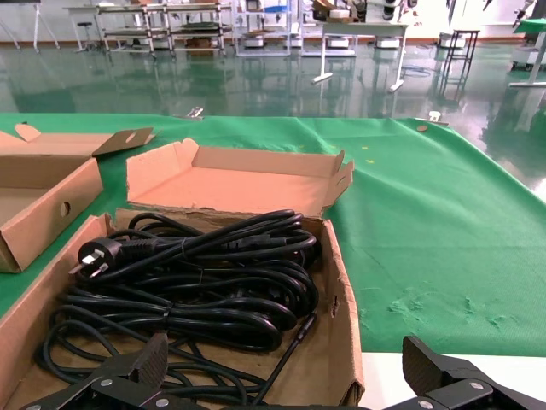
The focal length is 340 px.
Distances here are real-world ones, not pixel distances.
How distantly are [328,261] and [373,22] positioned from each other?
299.0cm

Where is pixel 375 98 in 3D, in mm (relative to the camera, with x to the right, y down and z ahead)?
(892, -948, 2936)

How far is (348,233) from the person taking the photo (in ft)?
1.296

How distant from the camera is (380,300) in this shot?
31.3cm

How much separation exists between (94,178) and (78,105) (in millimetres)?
3033

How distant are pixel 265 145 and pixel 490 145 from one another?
2136 mm

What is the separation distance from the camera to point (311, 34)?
168.93 inches

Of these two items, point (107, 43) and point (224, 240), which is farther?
point (107, 43)

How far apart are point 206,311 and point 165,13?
4754mm

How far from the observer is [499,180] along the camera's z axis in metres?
0.487

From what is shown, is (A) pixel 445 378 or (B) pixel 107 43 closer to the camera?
(A) pixel 445 378

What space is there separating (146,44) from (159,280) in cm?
505.1

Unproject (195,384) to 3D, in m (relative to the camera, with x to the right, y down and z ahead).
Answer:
(-0.058, 0.131, 0.243)

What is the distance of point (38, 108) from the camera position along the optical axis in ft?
9.515

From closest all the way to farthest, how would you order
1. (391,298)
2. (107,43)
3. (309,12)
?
(391,298) → (309,12) → (107,43)

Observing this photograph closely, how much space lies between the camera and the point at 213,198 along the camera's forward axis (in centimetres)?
43.6

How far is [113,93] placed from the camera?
3.208 metres

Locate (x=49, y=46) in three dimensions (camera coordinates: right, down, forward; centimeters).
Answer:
(-319.6, -227.1, 469.9)

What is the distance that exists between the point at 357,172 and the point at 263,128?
241mm

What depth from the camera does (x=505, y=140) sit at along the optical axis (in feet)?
7.332

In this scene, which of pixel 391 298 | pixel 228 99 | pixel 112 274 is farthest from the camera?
pixel 228 99

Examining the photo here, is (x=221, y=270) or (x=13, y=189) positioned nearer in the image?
(x=221, y=270)

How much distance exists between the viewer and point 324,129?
2.187 ft
